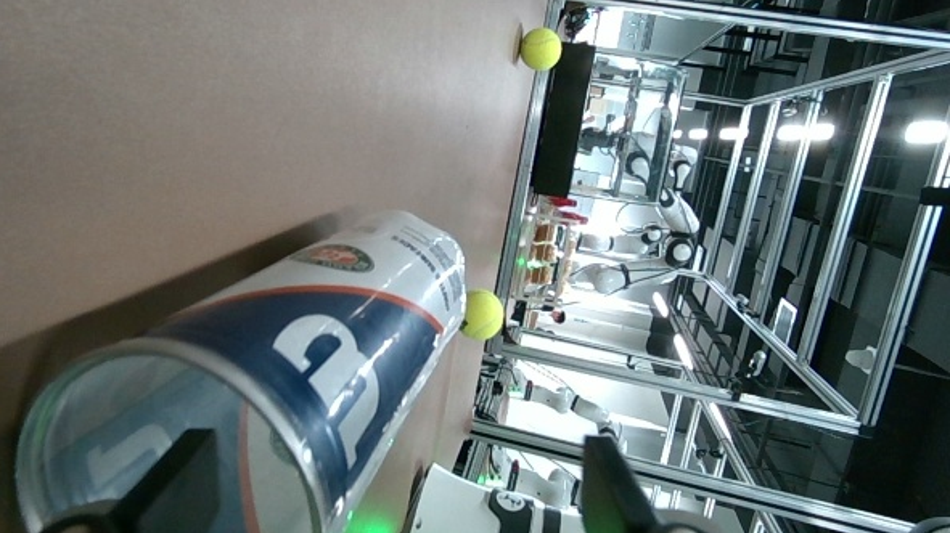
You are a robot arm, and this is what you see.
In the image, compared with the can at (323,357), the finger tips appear lower.
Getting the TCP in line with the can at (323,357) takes 2 centimeters left and 3 centimeters up.
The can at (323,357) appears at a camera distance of 16 centimeters.
